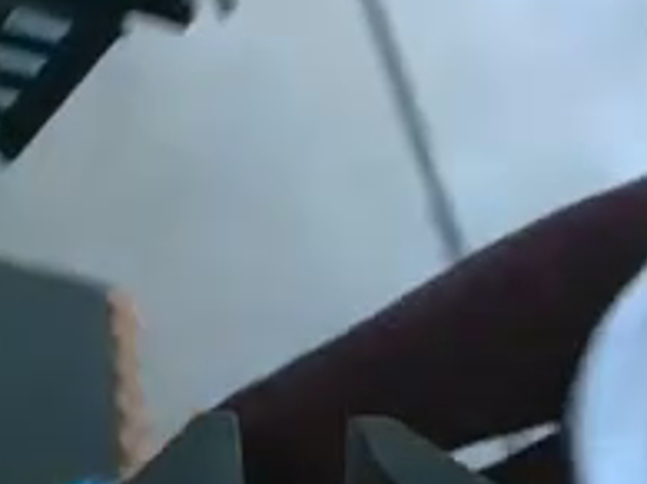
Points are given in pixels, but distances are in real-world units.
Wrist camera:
need distance the spot at 257,101 to the spot at 177,396
Roughly is fine. 0.8 meters.
Depth estimate for the spot at 602,61, please. Roughly is fine. 3.6 meters.
Depth reading at the spot at 177,396? Roughly is fine. 1.7 meters.
What's the depth to the spot at 552,97? Roughly is fine. 3.2 meters.
distance the spot at 8,303 and the spot at 283,164
Roughly is fine. 0.8 meters.
Is the spot at 8,303 less than 3 meters out from the lens? Write 1 for yes and 0 for no. 1
Under 3 meters from the camera, the spot at 257,101? Write 1 for yes and 0 for no. 1
